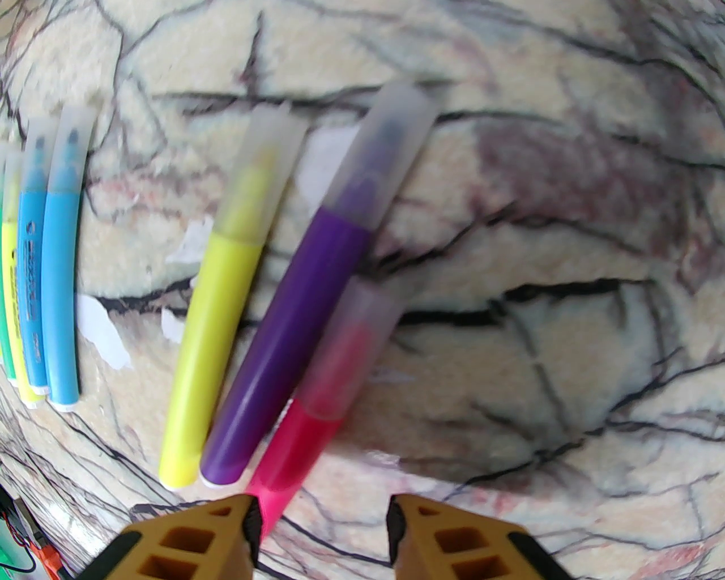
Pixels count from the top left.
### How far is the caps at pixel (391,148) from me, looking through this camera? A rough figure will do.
The caps at pixel (391,148) is at a depth of 4 in.

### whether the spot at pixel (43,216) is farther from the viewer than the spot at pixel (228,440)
Yes

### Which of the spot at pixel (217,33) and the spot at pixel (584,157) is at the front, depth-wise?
Of the spot at pixel (217,33) and the spot at pixel (584,157), the lower depth value goes to the spot at pixel (584,157).

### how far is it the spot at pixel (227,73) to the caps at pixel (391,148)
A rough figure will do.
Measured point to point, the spot at pixel (227,73) and the caps at pixel (391,148) are 2 in apart.

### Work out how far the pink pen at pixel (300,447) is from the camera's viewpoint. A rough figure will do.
The pink pen at pixel (300,447) has a depth from the camera of 4 in.

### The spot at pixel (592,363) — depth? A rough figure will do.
The z-distance from the camera to the spot at pixel (592,363) is 3 in.

